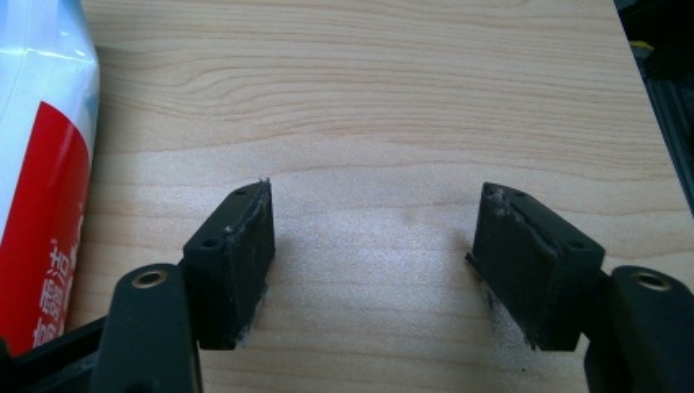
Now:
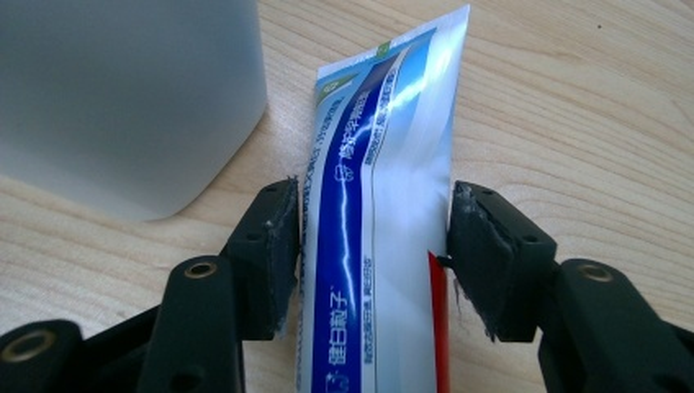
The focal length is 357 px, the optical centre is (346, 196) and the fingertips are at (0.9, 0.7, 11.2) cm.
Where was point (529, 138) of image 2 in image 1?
[228, 37]
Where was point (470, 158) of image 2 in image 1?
[168, 63]
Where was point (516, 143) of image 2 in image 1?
[215, 43]
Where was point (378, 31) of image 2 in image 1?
out of view
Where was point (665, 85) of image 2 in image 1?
out of view
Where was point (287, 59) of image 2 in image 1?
out of view
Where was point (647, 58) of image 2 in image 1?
out of view
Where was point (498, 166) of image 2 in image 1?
[197, 62]
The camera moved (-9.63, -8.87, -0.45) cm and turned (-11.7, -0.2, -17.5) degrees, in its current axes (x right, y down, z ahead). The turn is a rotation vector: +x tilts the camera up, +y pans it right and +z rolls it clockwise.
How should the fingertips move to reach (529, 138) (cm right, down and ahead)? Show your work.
Match in image 1: (228, 37)
Lens distortion: small
Corrected for the turn = (228, 37) rotated by (11.7, 0.2, 17.5) degrees = (286, -93)
Parallax in x = 286 - 529 = -243 px
Pixels from centre = 286 - 346 = -60 px
Depth = (focal length * move right - pixels from centre * move ahead) / parallax = (357 * (-9.63) - (-60) * (-0.45)) / (-243) = (-3437.91 - 27) / (-243) = -3464.91 / (-243) = 14.3 cm
Right of the camera = (x - centre x) * depth / focal length = (529 - 346) * 14.3 / 357 = 7.3 cm
Down from the camera = (y - centre y) * depth / focal length = (138 - 196) * 14.3 / 357 = -2.3 cm
Offset = (right, down, depth) - fingertips = (7.3, -2.3, 14.3) - (0.9, 0.7, 11.2) = (6.4, -3.0, 3.1) cm
Between the fingers? no
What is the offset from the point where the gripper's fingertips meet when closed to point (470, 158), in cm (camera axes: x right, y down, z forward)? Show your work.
Match in image 1: (168, 63)
Lens distortion: small
Corrected for the turn = (168, 63) rotated by (11.7, 0.2, 17.5) degrees = (214, -83)
Parallax in x = 214 - 470 = -256 px
Pixels from centre = 214 - 346 = -132 px
Depth = (focal length * move right - pixels from centre * move ahead) / parallax = (357 * (-9.63) - (-132) * (-0.45)) / (-256) = (-3437.91 - 59.4) / (-256) = -3497.31 / (-256) = 13.7 cm
Right of the camera = (x - centre x) * depth / focal length = (470 - 346) * 13.7 / 357 = 4.8 cm
Down from the camera = (y - centre y) * depth / focal length = (158 - 196) * 13.7 / 357 = -1.5 cm
Offset = (right, down, depth) - fingertips = (4.8, -1.5, 13.7) - (0.9, 0.7, 11.2) = (3.9, -2.2, 2.5) cm
Between the fingers? no
